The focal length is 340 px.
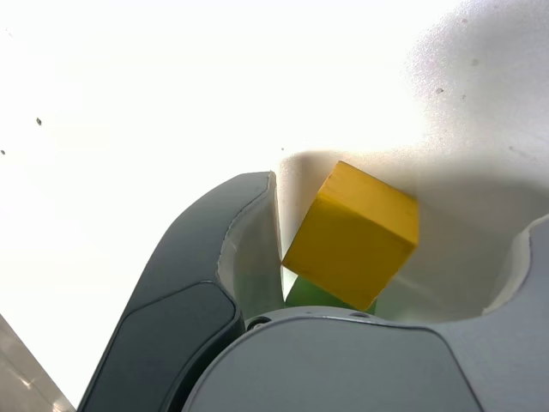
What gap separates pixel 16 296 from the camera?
0.347 meters

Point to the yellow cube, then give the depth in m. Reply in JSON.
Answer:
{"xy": [353, 234], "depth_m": 0.116}

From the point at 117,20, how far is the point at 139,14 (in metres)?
0.014

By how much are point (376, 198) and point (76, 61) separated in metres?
0.182

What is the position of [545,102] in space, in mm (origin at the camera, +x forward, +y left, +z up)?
(119, -98, 37)

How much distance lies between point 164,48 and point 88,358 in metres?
0.327

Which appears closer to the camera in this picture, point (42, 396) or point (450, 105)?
point (450, 105)

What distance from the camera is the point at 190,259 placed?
0.083 metres

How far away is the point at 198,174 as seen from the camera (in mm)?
191

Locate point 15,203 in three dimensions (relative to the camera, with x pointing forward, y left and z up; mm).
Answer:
(274, 212, 2)

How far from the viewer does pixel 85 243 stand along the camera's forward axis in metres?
0.261

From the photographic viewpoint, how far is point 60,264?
0.945 feet

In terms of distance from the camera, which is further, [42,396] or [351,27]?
[42,396]

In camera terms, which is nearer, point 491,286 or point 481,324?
point 481,324

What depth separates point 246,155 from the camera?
174 mm

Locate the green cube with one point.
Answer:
(313, 293)

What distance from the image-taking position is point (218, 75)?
161 mm

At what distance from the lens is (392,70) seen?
0.133 meters
